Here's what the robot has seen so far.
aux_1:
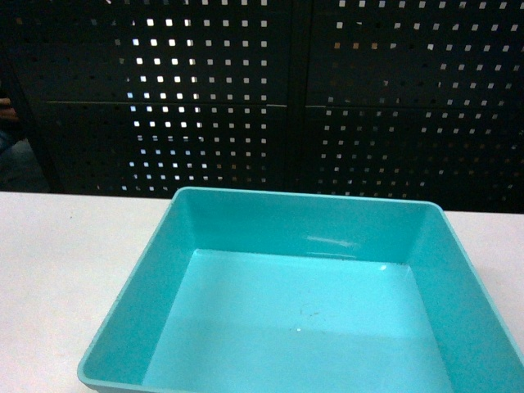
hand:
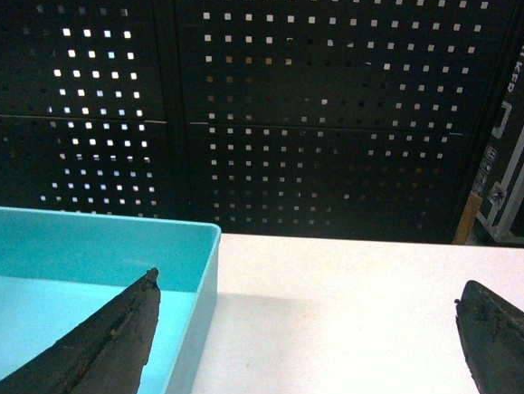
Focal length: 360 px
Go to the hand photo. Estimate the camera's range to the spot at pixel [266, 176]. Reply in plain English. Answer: 31.6 inches.
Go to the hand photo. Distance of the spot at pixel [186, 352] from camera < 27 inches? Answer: Yes
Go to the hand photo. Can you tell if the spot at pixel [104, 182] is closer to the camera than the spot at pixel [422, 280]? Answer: No
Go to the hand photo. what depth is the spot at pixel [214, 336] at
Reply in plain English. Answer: Its depth is about 15.3 inches.
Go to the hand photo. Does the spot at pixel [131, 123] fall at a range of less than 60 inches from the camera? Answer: Yes
